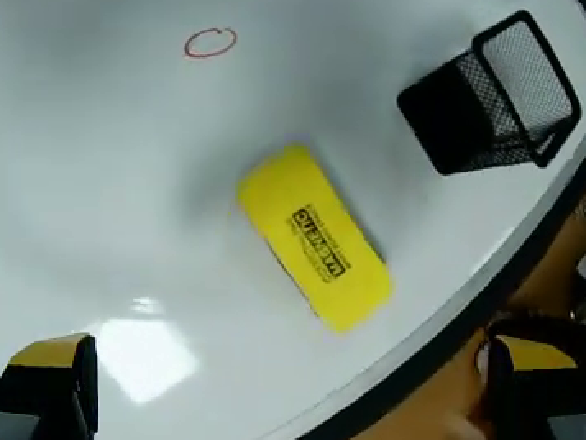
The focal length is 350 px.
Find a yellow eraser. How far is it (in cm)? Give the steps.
Position in the image: (289, 201)
Edges: (265, 163), (367, 316)
Size in the image = sqrt((367 - 265)^2 + (316 - 163)^2) = 184 px
True size: about 11.1 cm
Distance = focal length * true size / size in the image = 350 * 11.1 / 184 = 21.1 cm
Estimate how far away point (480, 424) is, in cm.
107.3
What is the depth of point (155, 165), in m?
0.206
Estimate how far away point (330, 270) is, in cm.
19.8
